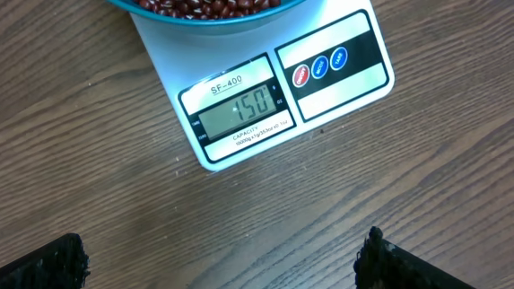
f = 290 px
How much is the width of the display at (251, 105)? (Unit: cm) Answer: 1.9
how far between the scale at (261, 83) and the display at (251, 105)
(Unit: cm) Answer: 1.7
